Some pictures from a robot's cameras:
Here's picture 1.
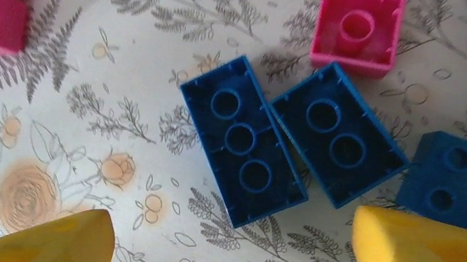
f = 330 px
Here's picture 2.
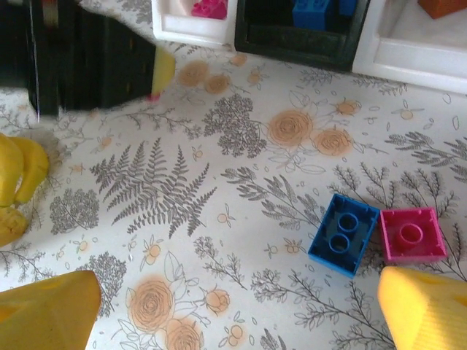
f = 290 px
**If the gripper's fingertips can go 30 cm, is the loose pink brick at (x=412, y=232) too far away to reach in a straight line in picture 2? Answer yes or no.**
No

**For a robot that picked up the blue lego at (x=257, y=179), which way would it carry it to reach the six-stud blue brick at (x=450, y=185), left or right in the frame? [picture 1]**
right

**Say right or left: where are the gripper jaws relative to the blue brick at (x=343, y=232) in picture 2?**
left

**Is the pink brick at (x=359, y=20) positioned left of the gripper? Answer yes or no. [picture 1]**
No

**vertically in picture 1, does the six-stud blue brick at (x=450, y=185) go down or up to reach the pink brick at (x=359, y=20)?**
up

